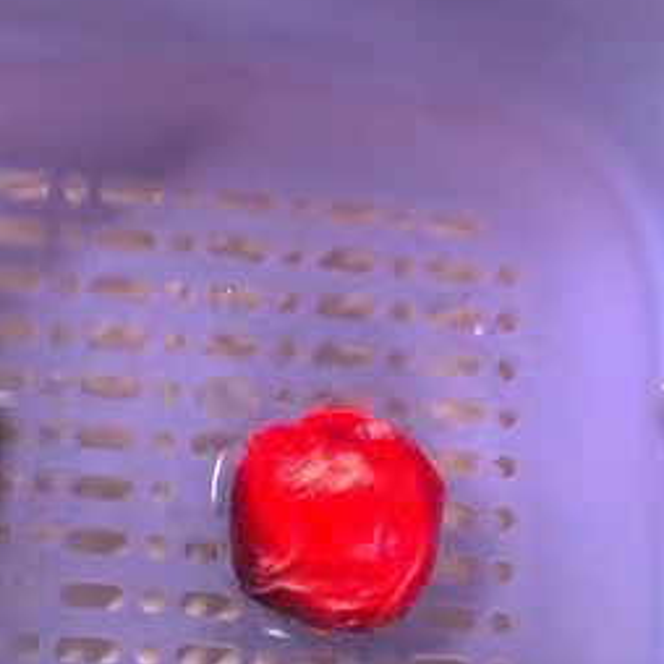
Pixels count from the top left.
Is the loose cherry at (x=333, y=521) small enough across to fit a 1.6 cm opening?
nope

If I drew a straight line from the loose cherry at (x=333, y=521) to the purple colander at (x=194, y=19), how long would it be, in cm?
about 8 cm

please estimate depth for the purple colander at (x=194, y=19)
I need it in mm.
about 153 mm

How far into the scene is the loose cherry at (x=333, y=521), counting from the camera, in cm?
about 14 cm

